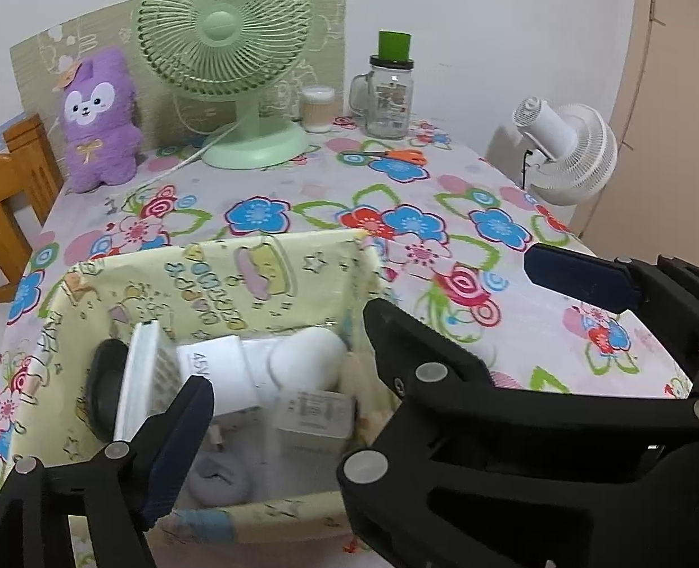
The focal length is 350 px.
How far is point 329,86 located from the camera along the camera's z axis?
1.893ft

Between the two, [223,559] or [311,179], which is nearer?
[223,559]

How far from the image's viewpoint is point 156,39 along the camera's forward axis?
27.2cm

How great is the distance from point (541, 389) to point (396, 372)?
225 millimetres

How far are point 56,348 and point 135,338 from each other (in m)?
0.058

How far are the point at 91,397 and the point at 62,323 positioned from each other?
0.047 m

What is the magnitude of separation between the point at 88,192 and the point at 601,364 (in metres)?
0.696

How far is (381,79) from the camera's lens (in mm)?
479

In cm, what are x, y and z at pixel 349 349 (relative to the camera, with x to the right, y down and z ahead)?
(0.0, 4.3, 22.4)

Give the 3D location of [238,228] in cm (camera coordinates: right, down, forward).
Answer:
(-11.8, -6.0, 35.3)

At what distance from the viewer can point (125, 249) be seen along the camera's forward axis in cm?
32.5

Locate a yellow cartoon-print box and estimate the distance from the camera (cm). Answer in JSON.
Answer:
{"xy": [226, 279], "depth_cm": 20.1}

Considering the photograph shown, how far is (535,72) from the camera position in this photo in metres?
0.706

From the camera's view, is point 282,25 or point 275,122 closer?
point 282,25

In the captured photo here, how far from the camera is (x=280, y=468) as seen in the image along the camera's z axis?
187 mm

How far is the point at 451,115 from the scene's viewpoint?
2.383ft

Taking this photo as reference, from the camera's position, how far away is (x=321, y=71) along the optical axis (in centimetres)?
54.9

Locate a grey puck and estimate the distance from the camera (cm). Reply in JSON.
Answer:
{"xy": [220, 482], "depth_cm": 17.5}

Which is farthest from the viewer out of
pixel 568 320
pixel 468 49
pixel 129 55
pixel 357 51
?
pixel 468 49
